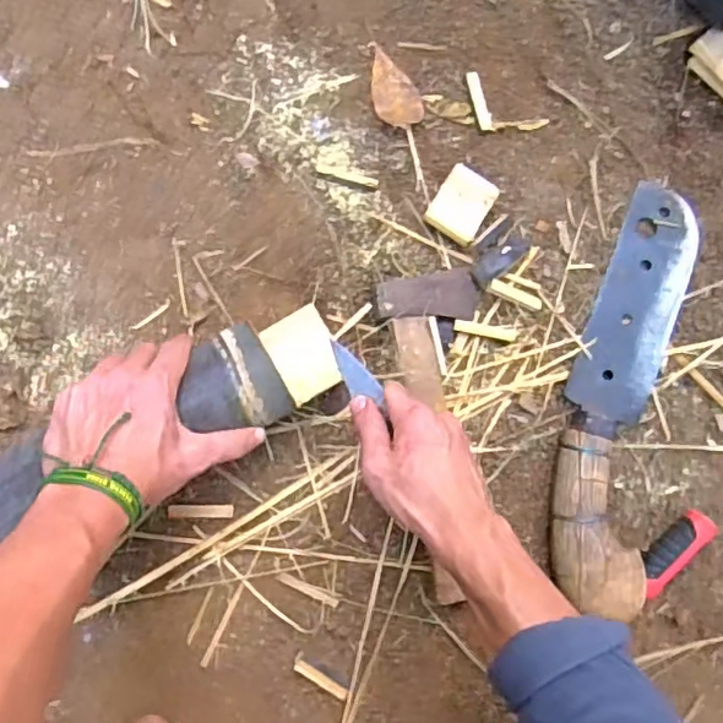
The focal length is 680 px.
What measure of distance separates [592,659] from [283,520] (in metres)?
0.267

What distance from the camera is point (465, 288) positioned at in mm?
597

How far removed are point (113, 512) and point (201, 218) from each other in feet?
0.883

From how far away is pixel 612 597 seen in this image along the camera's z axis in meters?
0.553

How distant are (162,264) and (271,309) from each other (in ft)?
0.319

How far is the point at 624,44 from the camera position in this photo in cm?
62.3

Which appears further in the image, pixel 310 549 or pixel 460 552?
pixel 310 549

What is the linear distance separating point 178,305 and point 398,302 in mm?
183

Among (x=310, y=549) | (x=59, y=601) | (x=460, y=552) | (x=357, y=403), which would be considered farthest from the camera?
(x=310, y=549)

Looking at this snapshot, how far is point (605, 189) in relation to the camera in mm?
617

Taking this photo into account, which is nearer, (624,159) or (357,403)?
(357,403)

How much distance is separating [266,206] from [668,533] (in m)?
0.445

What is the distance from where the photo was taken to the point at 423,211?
0.596 m

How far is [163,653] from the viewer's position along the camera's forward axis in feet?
1.823

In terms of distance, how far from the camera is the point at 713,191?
2.069 ft

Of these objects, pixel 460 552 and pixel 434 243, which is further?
pixel 434 243

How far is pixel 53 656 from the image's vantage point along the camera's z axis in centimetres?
33.7

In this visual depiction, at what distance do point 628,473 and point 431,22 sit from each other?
438mm

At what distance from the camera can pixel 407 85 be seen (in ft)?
1.986

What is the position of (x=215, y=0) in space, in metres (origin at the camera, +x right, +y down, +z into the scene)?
(-0.124, -0.306, 0.580)

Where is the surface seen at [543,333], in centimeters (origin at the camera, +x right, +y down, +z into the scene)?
(16.0, -2.4, 60.3)

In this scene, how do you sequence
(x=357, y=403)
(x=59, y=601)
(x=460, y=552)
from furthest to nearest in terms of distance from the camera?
(x=357, y=403) > (x=460, y=552) > (x=59, y=601)

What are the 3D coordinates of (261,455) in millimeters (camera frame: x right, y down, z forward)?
(-83, 78, 569)
